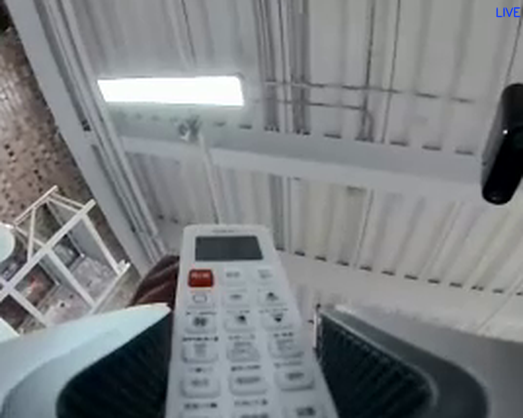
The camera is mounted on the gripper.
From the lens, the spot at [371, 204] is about 256 centimeters away.
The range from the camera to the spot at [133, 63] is 229 centimeters.
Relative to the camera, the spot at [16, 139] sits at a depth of 202 centimeters.
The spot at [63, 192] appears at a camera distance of 262 centimeters.
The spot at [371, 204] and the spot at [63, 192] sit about 297 centimeters from each other.
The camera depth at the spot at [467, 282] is 286 centimeters.
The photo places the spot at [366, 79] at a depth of 184 centimeters.
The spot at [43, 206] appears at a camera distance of 241 centimeters.
